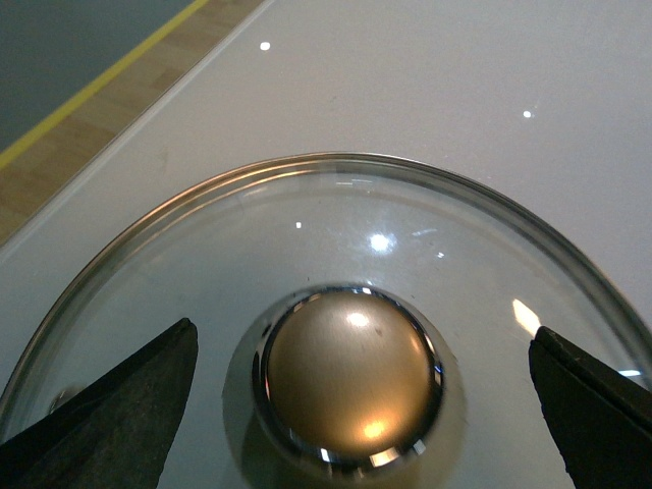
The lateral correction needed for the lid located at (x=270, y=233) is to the left.
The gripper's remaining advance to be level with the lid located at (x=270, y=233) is 0.104 m.
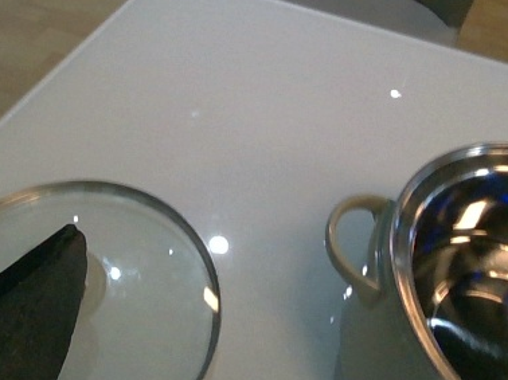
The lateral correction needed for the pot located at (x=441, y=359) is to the right.
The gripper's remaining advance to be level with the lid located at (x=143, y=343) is 0.183 m.
